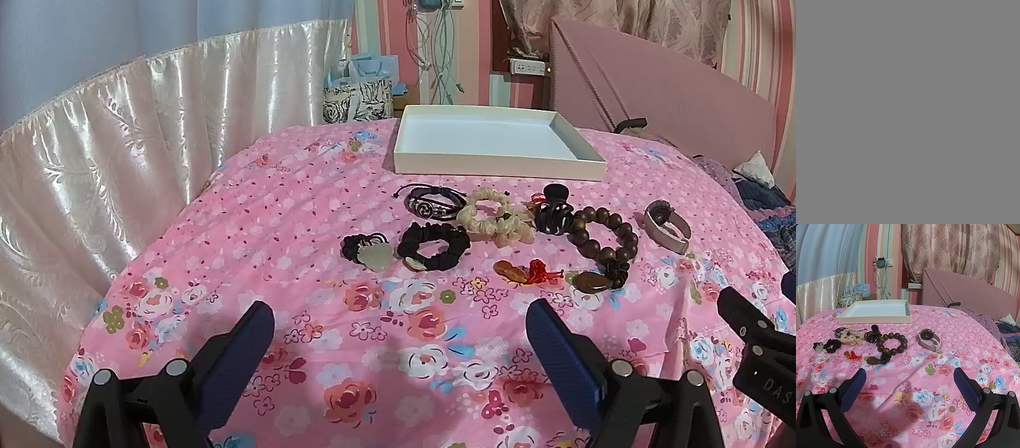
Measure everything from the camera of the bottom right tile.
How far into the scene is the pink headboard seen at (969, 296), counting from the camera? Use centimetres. 112.6 cm
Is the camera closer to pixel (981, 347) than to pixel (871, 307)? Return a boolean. True
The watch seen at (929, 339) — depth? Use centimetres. 34.6 cm
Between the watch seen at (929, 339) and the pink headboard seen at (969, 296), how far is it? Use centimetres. 117.3 cm
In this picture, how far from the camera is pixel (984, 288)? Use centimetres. 109.0 cm
